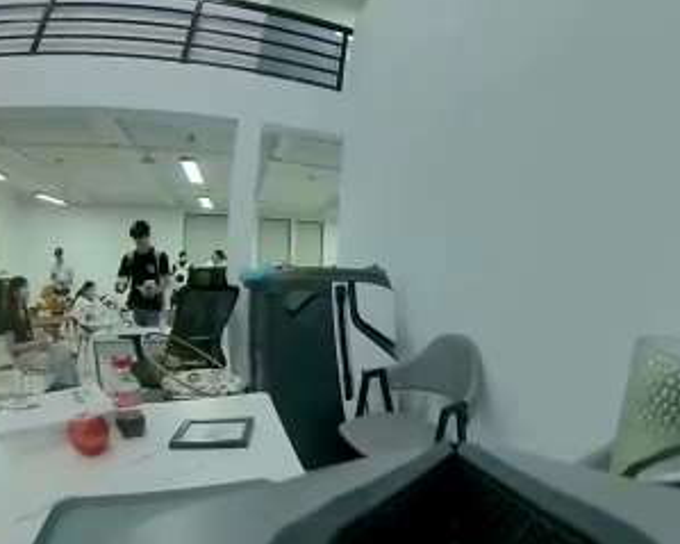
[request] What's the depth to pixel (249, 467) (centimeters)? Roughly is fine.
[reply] Looks like 57 centimeters.
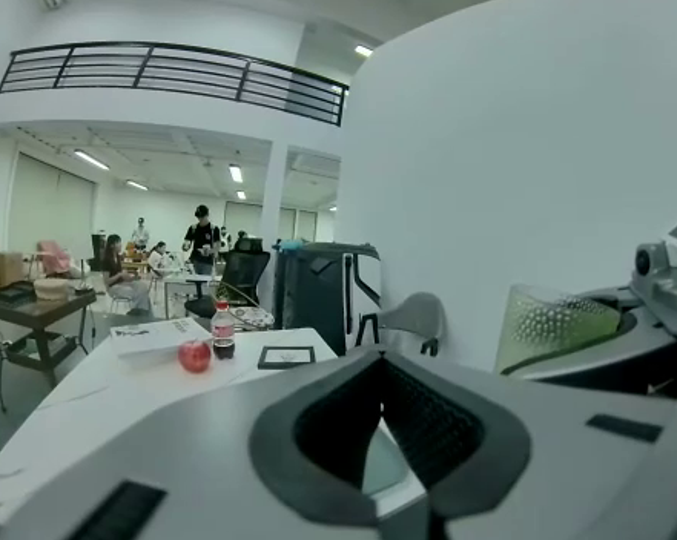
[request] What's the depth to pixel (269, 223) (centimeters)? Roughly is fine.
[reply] Looks like 292 centimeters.
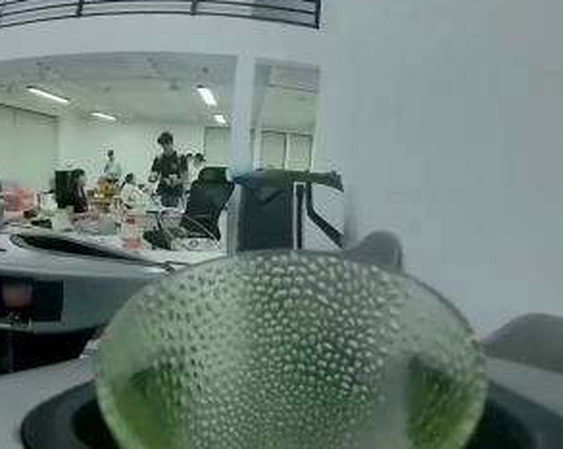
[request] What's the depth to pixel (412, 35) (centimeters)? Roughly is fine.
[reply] Looks like 125 centimeters.
